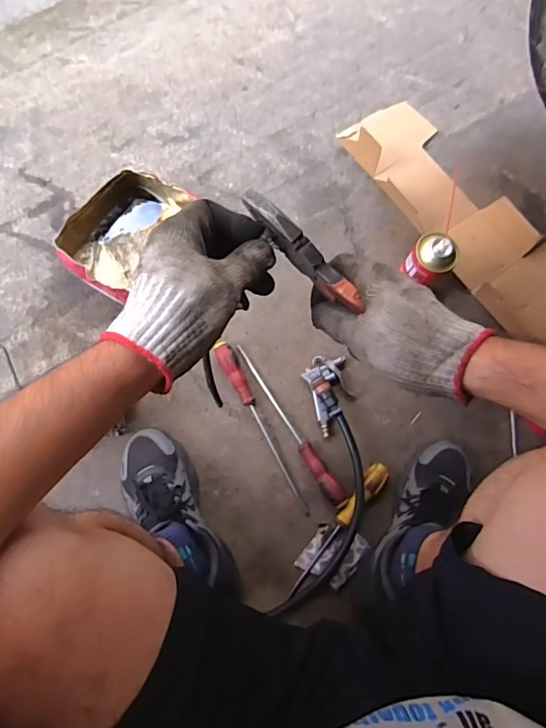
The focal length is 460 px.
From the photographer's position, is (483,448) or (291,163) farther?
(291,163)

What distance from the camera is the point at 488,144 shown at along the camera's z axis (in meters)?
0.93

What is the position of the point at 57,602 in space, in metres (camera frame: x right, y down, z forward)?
(-0.121, 0.134, 0.260)

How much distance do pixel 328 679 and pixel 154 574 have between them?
0.730ft

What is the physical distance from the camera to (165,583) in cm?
34.8

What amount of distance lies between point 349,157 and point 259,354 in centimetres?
46.1

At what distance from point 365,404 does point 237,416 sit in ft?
0.72

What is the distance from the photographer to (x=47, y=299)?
853 millimetres

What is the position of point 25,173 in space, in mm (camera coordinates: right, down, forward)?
(-518, -399, 966)

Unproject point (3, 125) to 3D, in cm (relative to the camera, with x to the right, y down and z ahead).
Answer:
(-61.5, -54.5, 105.3)

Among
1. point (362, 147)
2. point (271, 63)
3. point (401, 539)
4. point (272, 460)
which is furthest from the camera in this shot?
point (271, 63)

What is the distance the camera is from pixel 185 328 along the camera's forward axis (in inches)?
11.36

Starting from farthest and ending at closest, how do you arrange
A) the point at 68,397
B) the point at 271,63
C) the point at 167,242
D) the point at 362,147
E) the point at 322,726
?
the point at 271,63 > the point at 362,147 > the point at 322,726 > the point at 167,242 > the point at 68,397

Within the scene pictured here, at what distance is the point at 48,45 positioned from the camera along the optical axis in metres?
1.19

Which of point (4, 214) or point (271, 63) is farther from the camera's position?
point (271, 63)

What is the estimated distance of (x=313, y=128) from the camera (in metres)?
0.96

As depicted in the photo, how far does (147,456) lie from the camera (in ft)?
2.32

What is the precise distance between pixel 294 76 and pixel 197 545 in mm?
979

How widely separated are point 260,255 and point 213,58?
0.98 m

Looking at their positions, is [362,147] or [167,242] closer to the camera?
[167,242]

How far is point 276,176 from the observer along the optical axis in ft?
3.02

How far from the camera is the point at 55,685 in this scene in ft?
0.84

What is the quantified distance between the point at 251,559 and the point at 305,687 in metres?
0.31
